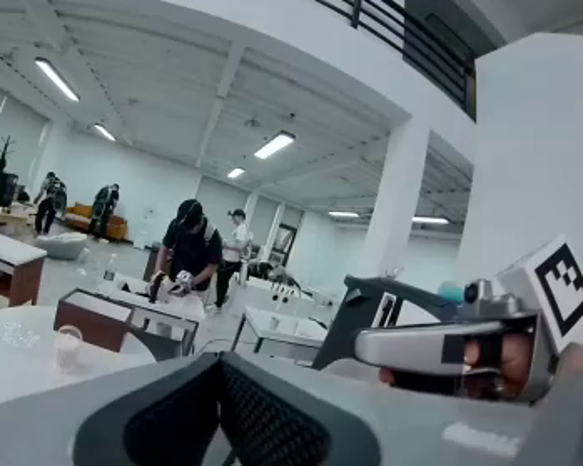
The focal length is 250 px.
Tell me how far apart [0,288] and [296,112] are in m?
3.46

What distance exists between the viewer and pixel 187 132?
427.6cm

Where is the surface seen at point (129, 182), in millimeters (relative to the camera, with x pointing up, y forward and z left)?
(1105, 4589, 3415)

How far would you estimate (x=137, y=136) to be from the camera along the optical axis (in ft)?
14.56

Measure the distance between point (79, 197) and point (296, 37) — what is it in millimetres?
5321

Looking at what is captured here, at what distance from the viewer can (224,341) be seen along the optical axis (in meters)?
2.91

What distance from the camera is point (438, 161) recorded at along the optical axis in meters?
3.21

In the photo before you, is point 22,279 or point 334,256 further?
point 334,256

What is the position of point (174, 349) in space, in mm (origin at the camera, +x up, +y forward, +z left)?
(-867, 1593, 808)

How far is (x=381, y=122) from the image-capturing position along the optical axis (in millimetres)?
2731

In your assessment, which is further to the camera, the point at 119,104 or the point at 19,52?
the point at 119,104

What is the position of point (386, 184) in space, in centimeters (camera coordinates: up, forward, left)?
(39.4, 211.2, -79.6)

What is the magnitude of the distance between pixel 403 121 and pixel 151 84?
309.3 centimetres

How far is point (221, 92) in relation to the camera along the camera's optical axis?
2.42m

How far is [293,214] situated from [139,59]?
3.91 meters

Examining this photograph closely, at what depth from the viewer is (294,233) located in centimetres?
537.0

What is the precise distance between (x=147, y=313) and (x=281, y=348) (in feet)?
3.14

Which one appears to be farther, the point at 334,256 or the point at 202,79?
the point at 334,256

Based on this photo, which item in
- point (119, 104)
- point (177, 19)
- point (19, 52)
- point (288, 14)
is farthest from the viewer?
point (119, 104)

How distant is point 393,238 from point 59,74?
4.22 meters

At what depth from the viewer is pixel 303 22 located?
5.162 ft

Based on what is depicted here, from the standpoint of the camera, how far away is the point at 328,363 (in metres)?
1.37

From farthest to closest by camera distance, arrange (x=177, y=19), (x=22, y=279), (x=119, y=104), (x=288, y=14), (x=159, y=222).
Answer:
(x=159, y=222), (x=119, y=104), (x=288, y=14), (x=177, y=19), (x=22, y=279)
